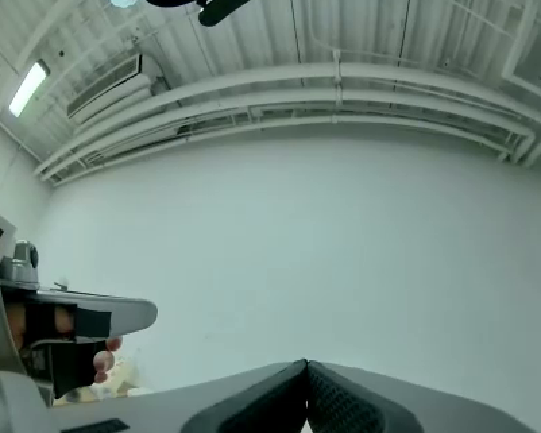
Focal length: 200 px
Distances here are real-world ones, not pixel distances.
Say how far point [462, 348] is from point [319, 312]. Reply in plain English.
My estimate is 71.1 centimeters.
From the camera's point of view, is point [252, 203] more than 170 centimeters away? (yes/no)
no
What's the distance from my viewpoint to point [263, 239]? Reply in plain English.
I'd estimate 112.5 centimeters.
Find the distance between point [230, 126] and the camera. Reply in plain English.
Looks like 164.0 centimeters.
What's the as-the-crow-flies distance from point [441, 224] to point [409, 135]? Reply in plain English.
Estimated: 78.8 centimeters.
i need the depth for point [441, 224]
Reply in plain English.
Maybe 88.1 centimeters.
